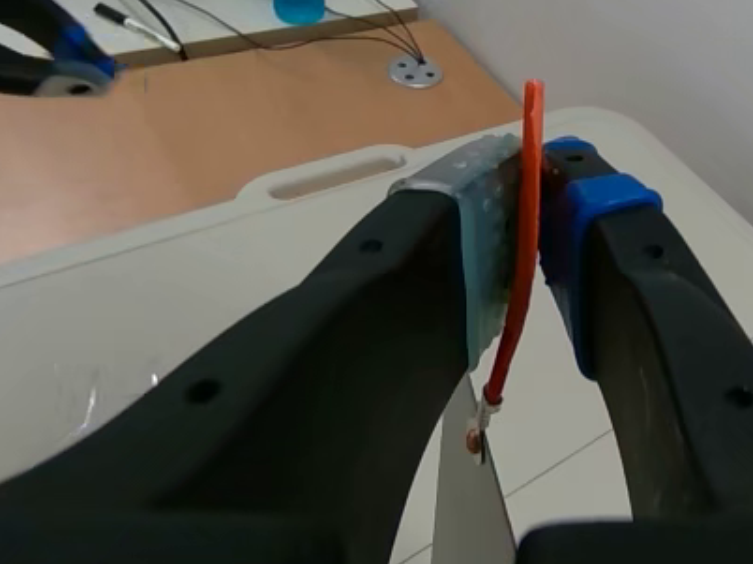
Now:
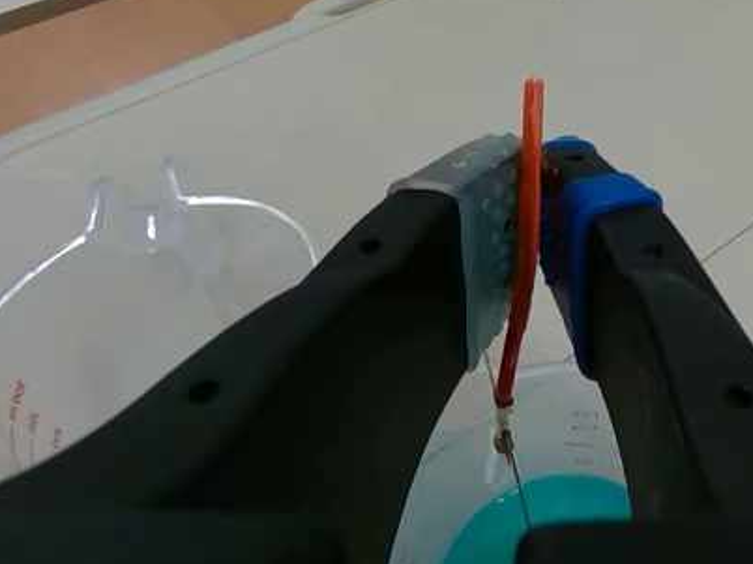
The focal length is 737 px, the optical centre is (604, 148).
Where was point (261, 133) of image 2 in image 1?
[205, 305]
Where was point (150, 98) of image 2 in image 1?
[110, 256]
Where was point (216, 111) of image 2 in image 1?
[167, 277]
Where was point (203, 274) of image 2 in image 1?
hidden
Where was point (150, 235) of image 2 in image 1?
hidden
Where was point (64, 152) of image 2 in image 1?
[25, 299]
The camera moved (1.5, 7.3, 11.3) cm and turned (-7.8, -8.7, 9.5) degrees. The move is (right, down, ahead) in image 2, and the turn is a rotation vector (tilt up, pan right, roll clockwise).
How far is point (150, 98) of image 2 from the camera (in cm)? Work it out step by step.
Match in image 1: (110, 256)
Lens distortion: too large to triangulate
Depth ≈ 38.2 cm
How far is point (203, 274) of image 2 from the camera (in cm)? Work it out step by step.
Match in image 1: hidden, so can't triangulate
Depth ≈ 24.3 cm
